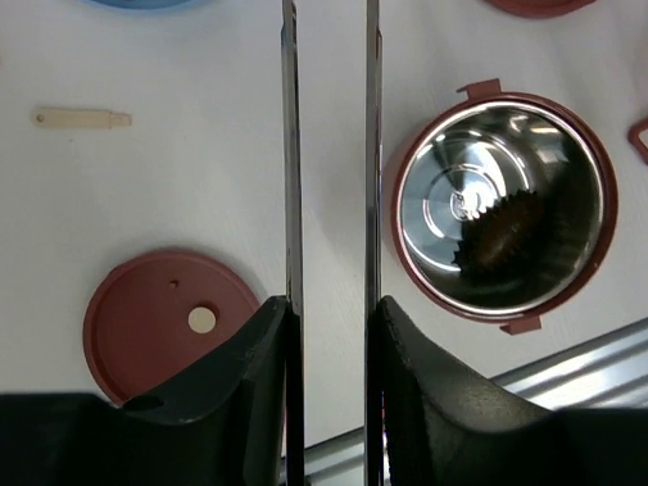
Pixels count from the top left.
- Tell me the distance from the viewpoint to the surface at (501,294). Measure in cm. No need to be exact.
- 35 centimetres
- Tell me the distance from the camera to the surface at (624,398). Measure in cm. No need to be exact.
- 43 centimetres
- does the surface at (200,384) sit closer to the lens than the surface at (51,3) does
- Yes
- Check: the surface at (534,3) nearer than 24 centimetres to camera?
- No
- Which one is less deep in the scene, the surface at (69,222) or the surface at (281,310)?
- The surface at (281,310)
